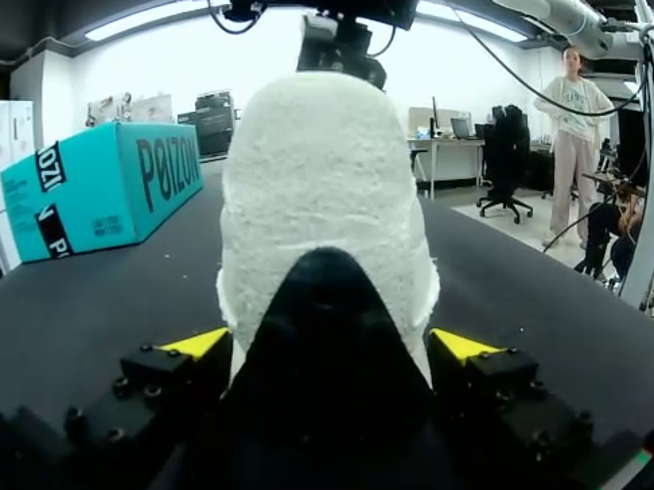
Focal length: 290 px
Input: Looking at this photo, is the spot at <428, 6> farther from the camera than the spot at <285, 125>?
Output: yes
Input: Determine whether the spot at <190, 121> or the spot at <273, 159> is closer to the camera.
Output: Of the two, the spot at <190, 121> and the spot at <273, 159>, the one nearest the camera is the spot at <273, 159>.
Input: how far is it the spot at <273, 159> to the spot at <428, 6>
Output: The distance separating the spot at <273, 159> and the spot at <428, 6> is roughly 3.753 m.
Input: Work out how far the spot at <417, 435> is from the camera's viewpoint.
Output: The spot at <417, 435> sits 0.083 m from the camera.
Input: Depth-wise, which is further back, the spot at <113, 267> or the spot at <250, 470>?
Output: Measured from the camera, the farther of the spot at <113, 267> and the spot at <250, 470> is the spot at <113, 267>.
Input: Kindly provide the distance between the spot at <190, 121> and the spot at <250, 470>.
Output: The actual distance between the spot at <190, 121> and the spot at <250, 470> is close to 2.919 m.
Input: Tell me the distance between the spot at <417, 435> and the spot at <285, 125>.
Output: distance from the spot at <417, 435> to the spot at <285, 125> is roughly 0.113 m
